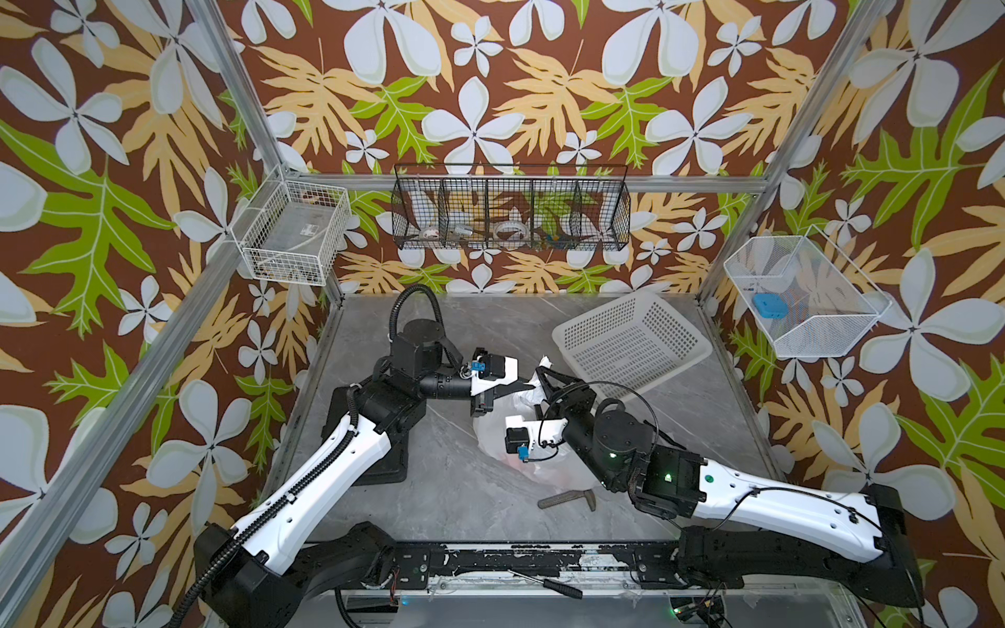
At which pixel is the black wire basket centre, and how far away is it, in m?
(462, 205), 1.009 m
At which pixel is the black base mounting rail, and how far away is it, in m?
(656, 558), 0.766 m
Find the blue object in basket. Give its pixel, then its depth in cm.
(770, 305), 84.1 cm
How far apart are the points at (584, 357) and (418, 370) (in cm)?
64.0
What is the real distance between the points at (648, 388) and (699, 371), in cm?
26.2
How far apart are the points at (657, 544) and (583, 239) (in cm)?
77.9
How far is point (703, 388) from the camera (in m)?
1.025
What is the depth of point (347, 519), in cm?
81.9
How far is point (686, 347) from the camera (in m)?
1.038
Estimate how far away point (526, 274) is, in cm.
121.4
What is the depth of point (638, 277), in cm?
122.1
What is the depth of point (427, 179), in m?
0.924
